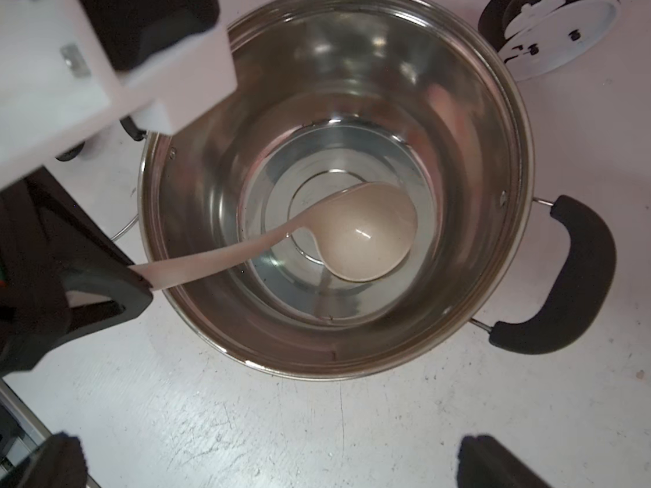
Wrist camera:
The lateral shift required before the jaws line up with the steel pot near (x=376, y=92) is 8 cm right.
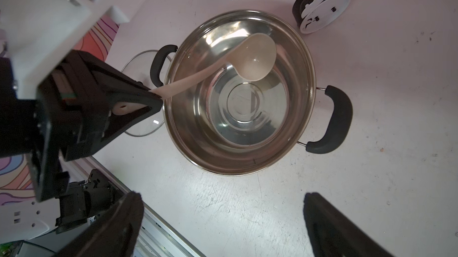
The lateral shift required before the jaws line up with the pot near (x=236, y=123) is 2 cm right.
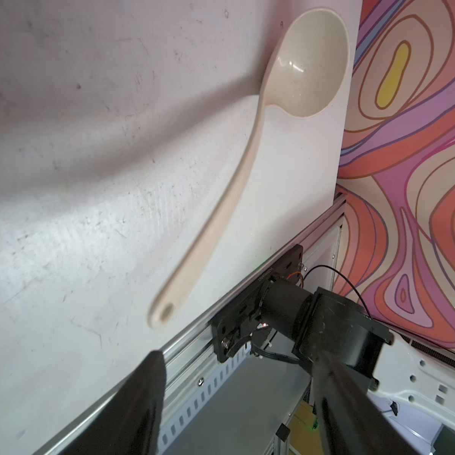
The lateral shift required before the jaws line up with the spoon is 7 cm right.
